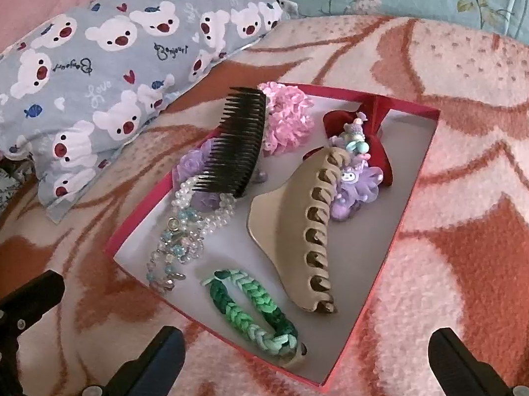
1. If the photo were flipped upside down, which of the dark comb or the green crocheted clip would end up nearer the bottom edge?
the dark comb
2. A scanner reads this picture one horizontal line at a time, beginning with the top line. Which of the green crocheted clip or the dark comb does it reach first?
the dark comb
3. If the two objects were actually the same size, which would look bigger in the image, the dark comb or the green crocheted clip?
the green crocheted clip
4. Making a collage where they overlap and the real depth order is kept, which of the green crocheted clip or the dark comb goes in front?
the green crocheted clip
